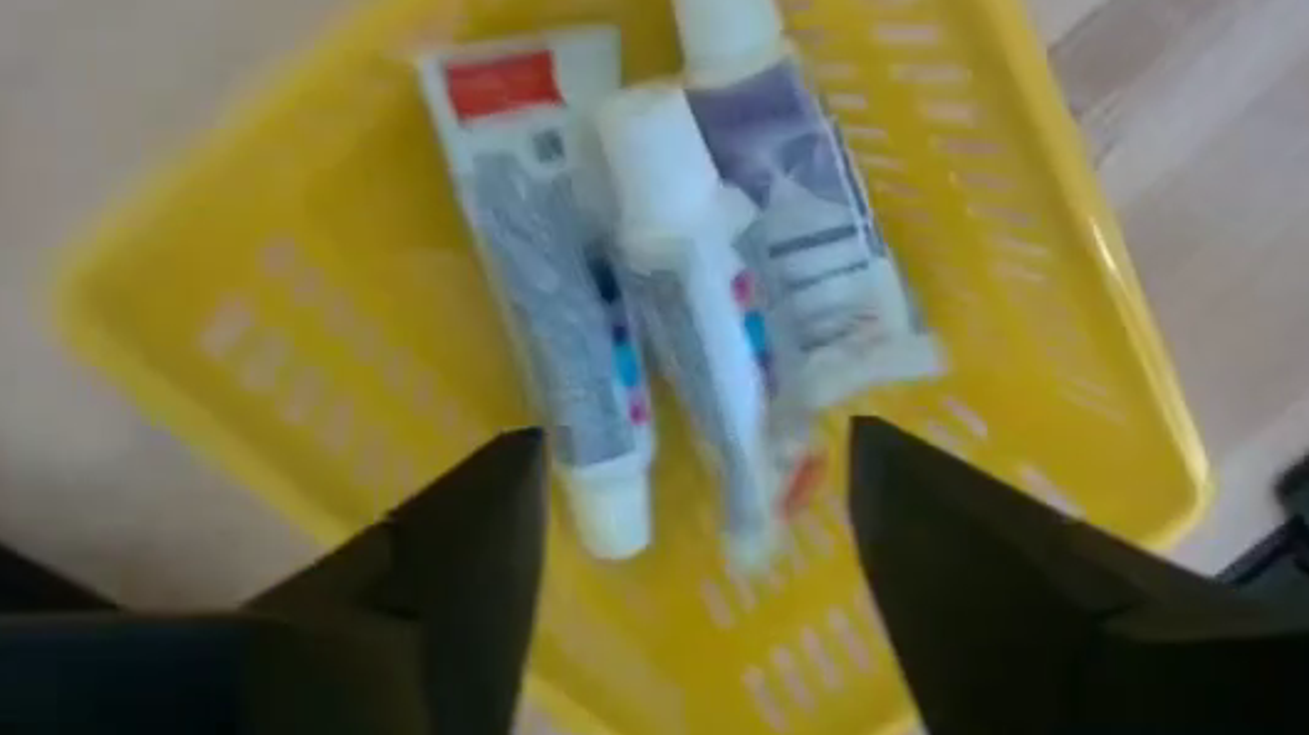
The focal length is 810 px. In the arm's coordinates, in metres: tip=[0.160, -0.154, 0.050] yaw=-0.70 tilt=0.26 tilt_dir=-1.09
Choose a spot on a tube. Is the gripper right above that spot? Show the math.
Tube: pixel (515, 90)
Going straight down, the gripper lands at: (629, 331)
Error right in the image ≈ -0.016 m
Error up in the image ≈ 0.040 m
Image right, in the arm's axes = (cos(yaw), sin(yaw)) = (cos(-0.70), sin(-0.70)) = (0.765, -0.644)
Image up, in the arm's axes = (-sin(yaw), cos(yaw)) = (0.644, 0.765)
Move = error right × image right + error up × image up = -0.016 × (0.765, -0.644) + 0.040 × (0.644, 0.765) = (0.014, 0.041) m
New position = tip + move = (0.160, -0.154) + (0.014, 0.041) = (0.174, -0.113) m
Length of the move = √(0.014² + 0.041²) = 0.043 m
Lined up (within 0.02 m)? 0.043 ≥ 0.02, so no
